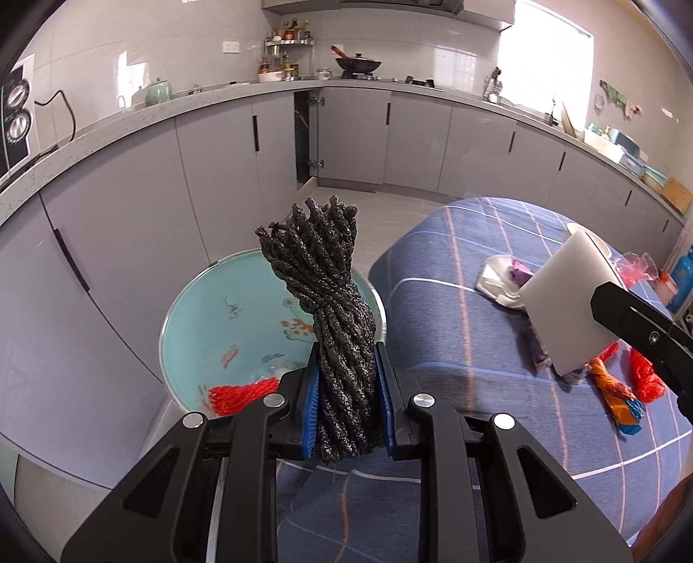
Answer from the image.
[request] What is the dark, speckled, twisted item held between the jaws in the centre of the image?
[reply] A bundle of braided cord.
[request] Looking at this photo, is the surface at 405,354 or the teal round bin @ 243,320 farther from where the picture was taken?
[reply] teal round bin @ 243,320
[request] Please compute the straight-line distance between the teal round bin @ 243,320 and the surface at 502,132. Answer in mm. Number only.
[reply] 1774
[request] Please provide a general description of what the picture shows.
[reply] The picture shows a black gripper holding a bundle of dark, speckled cord in a kitchen with grey cabinets, a pale teal round tub and a surface covered with a blue plaid cloth.
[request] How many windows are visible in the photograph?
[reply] One window is visible.
